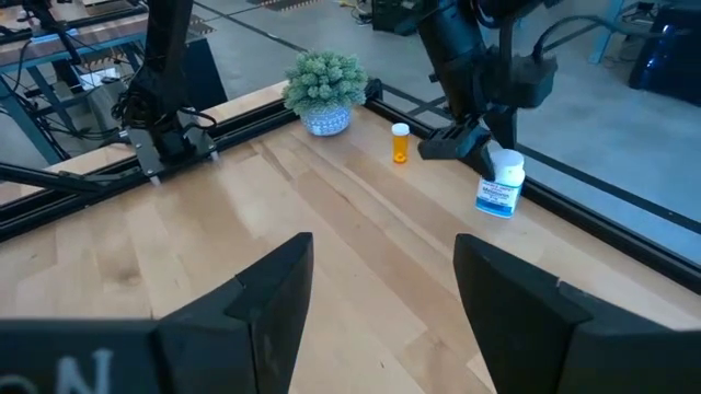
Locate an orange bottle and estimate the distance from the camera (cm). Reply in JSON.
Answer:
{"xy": [401, 142], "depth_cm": 56.1}

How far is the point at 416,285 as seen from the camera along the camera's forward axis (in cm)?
40.5

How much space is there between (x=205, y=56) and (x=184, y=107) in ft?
6.06

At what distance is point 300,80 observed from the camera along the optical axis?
23.04 inches

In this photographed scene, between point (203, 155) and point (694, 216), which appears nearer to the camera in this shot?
point (203, 155)

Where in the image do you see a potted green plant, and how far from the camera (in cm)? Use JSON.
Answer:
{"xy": [325, 92], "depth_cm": 57.8}

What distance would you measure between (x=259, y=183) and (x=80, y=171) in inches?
13.91

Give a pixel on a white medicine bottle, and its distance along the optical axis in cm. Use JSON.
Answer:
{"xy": [501, 183], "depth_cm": 43.3}

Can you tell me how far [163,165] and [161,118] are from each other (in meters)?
0.08

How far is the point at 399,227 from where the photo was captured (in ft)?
1.56

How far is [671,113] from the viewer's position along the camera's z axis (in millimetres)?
2095

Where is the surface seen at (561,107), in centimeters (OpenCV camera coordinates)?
(136.4, -54.9, 225.7)

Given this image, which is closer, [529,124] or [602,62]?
[529,124]

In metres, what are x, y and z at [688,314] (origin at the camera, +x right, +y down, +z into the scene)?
(0.341, 0.123, 0.351)

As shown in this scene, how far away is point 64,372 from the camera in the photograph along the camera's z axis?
35 millimetres

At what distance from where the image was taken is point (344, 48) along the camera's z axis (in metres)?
3.37

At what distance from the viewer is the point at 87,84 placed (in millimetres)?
2856

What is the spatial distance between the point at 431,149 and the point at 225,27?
15.213 feet

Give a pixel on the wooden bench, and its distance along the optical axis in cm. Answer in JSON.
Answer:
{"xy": [329, 241], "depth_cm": 46.8}

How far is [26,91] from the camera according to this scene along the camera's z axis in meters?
2.37

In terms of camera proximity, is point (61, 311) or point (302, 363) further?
point (61, 311)
